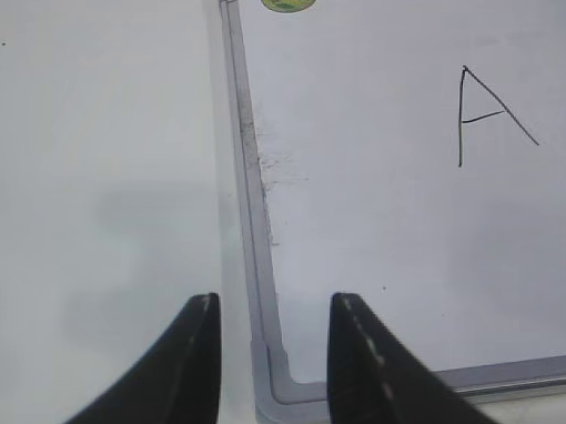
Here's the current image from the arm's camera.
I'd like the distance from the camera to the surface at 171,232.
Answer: 389 mm
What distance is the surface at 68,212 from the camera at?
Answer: 405 mm
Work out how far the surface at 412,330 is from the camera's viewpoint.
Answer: 331 mm
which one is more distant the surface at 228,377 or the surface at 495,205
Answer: the surface at 495,205
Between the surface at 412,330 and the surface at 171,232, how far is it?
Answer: 176 mm
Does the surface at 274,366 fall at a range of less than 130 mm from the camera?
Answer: nope
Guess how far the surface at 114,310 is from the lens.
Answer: 354 mm
